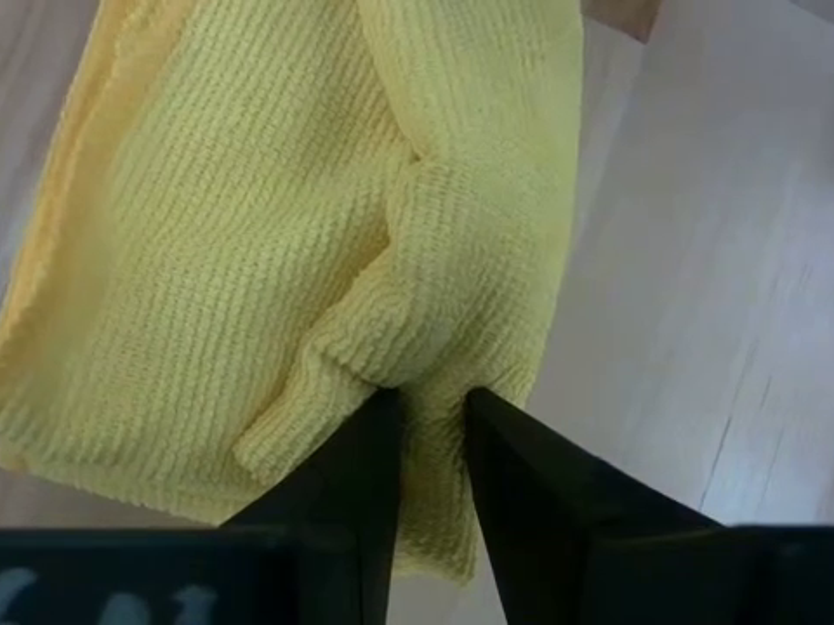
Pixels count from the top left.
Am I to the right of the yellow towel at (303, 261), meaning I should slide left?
yes

